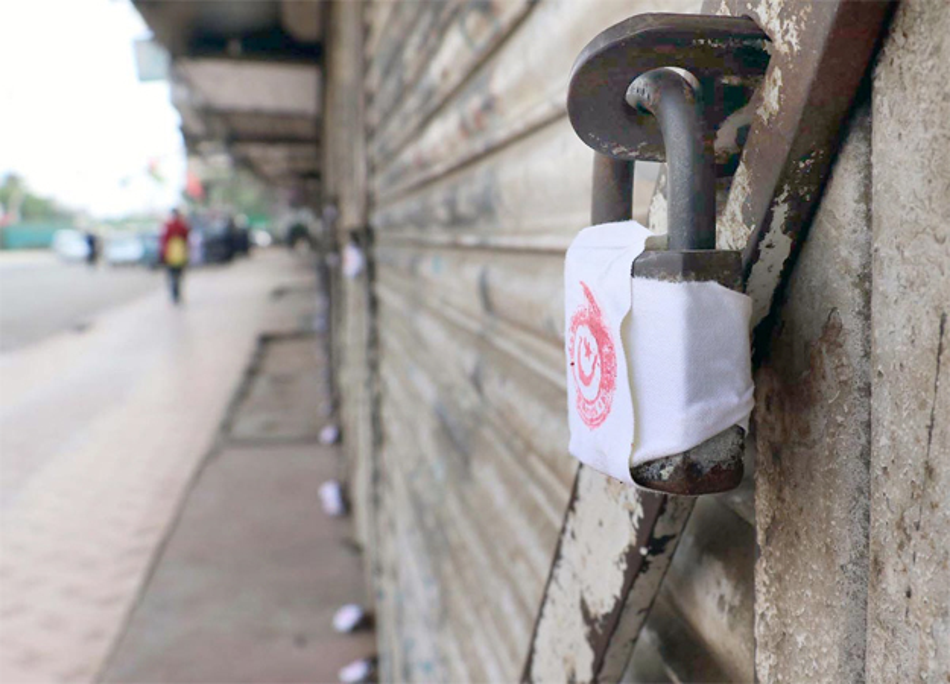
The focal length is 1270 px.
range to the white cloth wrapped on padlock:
29.3 cm
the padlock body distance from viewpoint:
29.1 cm
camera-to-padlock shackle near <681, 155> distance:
29.1 cm
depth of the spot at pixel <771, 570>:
32.2 cm
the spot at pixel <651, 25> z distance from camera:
28.4 cm
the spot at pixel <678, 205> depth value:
29.1 cm
